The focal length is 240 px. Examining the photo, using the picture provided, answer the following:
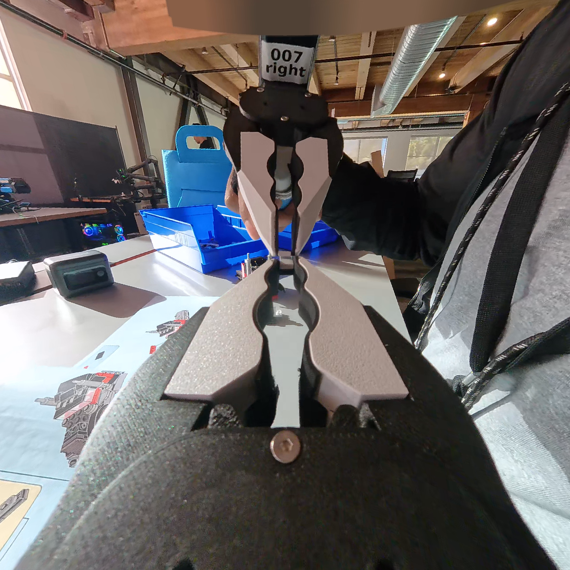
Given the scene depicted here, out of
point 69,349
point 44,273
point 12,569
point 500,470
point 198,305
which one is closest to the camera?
point 12,569

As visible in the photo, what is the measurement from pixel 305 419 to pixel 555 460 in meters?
0.140

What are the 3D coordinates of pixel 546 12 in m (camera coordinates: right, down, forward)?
(3.417, -3.569, 3.126)

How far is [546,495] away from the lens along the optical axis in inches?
4.69

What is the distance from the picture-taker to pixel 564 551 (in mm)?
113

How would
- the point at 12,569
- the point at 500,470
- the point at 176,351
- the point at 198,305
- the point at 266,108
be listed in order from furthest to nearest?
the point at 198,305
the point at 266,108
the point at 500,470
the point at 12,569
the point at 176,351

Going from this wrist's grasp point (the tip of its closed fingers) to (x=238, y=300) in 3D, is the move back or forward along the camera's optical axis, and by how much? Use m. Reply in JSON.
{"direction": "back", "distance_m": 0.055}

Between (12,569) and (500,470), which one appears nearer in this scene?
(12,569)

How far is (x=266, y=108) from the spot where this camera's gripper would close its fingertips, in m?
0.127

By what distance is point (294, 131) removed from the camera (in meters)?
0.189

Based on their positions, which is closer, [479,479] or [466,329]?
[479,479]

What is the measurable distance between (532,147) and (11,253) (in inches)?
124.77

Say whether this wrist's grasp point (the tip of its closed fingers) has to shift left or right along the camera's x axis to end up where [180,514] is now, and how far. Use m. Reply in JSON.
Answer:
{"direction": "left", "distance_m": 0.018}

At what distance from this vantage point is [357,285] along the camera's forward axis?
44.5 cm

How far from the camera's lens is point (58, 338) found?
0.287 m

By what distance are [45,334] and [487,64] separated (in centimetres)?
692.3

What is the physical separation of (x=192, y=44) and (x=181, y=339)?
503.8 cm

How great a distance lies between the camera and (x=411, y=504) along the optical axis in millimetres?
43

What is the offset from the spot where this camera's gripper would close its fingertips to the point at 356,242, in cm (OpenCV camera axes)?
(11.5, -5.2, 23.2)

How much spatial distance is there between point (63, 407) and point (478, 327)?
11.73 inches

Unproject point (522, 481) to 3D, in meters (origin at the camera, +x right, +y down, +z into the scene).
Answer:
(0.130, 0.107, 0.131)

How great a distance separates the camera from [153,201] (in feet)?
13.473

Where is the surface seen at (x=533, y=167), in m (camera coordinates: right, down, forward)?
(0.164, -0.078, 0.158)

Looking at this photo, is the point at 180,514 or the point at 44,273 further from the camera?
the point at 44,273

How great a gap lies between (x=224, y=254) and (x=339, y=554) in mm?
482

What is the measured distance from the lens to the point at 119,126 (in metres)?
4.216

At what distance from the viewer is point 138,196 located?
11.646 ft
